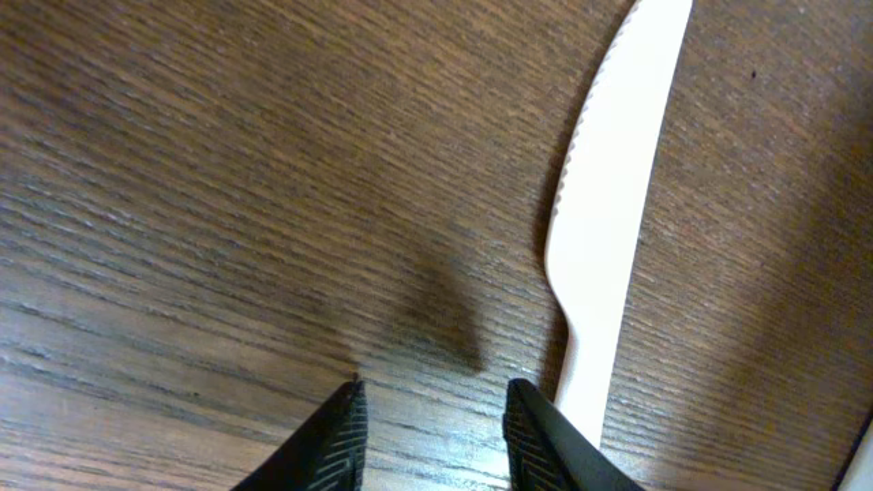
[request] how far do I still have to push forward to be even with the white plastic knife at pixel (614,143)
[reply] 3.0 centimeters.
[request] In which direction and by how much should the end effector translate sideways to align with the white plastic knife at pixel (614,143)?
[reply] Right: 4.1 centimeters.
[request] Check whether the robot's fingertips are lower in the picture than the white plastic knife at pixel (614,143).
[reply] Yes.
